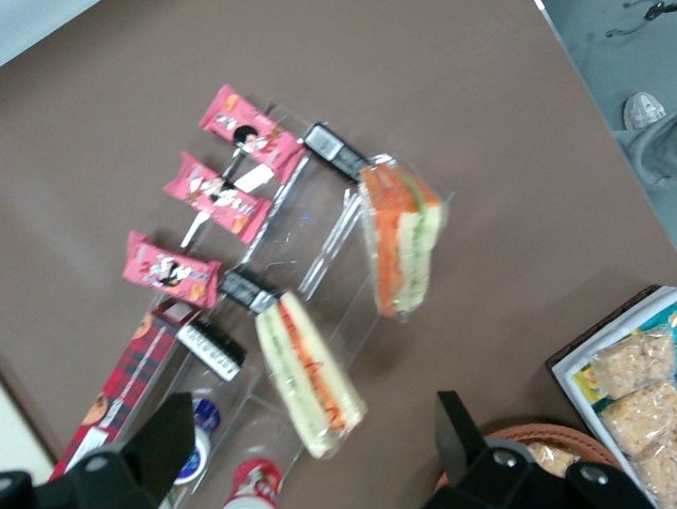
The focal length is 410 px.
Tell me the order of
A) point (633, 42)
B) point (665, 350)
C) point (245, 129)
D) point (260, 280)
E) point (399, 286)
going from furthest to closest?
point (633, 42) > point (665, 350) > point (245, 129) > point (260, 280) > point (399, 286)

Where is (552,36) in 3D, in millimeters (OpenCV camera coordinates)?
(293, -298, 553)

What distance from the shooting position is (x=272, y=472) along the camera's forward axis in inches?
16.55

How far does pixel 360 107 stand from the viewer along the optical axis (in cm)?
55.3

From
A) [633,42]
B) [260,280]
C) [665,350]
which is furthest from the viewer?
[633,42]

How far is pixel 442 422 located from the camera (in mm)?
124

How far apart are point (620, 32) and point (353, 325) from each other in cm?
134.2

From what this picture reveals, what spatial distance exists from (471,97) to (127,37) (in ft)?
1.516

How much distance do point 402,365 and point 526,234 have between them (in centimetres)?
25.6

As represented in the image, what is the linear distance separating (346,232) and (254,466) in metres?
0.302

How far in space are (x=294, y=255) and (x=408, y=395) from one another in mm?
259

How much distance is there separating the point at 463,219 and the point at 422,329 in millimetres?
166

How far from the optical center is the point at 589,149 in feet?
1.869

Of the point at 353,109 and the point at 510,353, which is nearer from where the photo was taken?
the point at 353,109

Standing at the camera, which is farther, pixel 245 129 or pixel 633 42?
pixel 633 42

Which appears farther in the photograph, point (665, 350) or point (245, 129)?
point (665, 350)

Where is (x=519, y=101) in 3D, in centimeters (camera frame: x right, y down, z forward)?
(25.0, -21.2, 56.0)

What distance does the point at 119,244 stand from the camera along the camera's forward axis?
21.83 inches

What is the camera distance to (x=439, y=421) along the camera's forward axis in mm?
132

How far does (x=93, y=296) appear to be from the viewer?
0.558 metres

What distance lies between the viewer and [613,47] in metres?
1.253

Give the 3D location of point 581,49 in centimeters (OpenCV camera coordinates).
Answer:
(75.4, -63.6, 125.3)

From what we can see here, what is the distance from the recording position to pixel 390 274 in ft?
1.205
